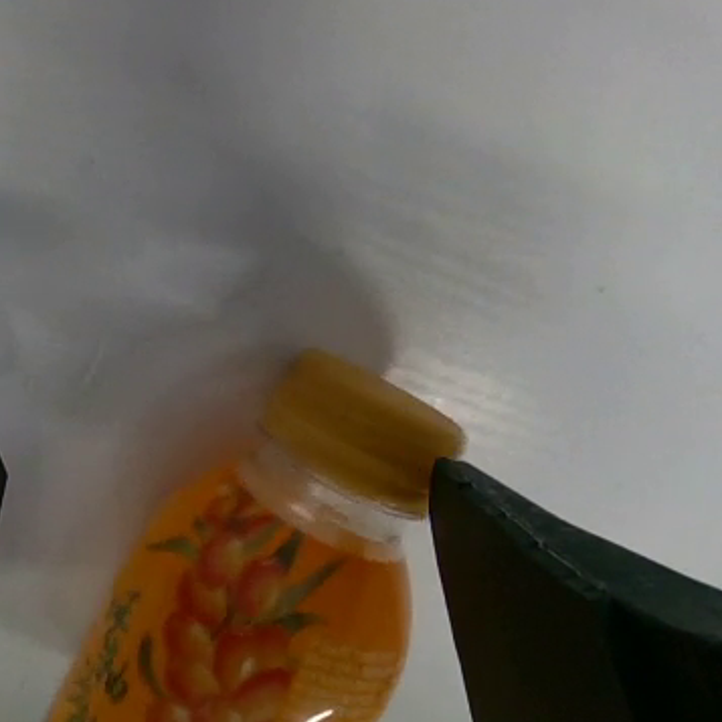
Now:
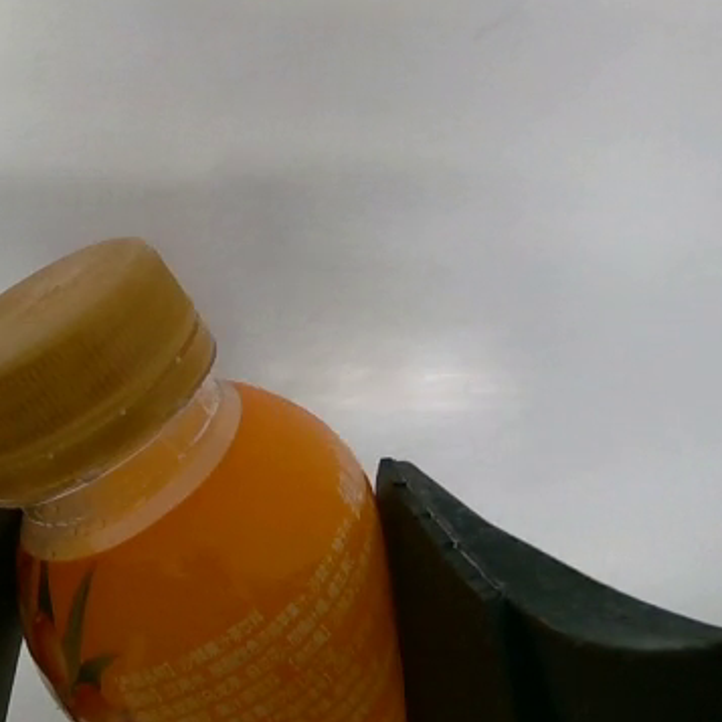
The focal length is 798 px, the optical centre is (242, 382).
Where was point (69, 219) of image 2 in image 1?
[606, 216]
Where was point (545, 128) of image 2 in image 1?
out of view
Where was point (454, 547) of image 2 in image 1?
on the gripper
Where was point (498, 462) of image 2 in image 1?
out of view
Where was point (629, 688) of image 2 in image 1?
on the gripper
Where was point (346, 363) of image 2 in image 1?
out of view
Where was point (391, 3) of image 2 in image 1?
out of view
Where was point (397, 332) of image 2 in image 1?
out of view
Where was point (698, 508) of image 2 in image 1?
out of view
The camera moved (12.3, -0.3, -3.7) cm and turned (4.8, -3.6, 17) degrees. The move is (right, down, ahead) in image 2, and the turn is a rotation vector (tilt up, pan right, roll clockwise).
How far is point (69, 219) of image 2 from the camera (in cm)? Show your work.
Match in image 1: (606, 216)
Lens distortion: small
Without the rotation = (606, 216) rotated by (-4.8, 3.6, -17) degrees = (604, 173)
Shift in x = 604 - 69 = 535 px
Pixels from centre = 604 - 242 = 362 px
Depth = (focal length × move right - pixels from centre × move ahead) / shift = (798 × 12.3 - 362 × (-3.7)) / 535 = (9815.4 - (-1339.4)) / 535 = 11154.8 / 535 = 20.9 cm
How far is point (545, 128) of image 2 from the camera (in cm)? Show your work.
Match in image 1: out of view, so can't triangulate
Depth by eye ≈ 23.0 cm
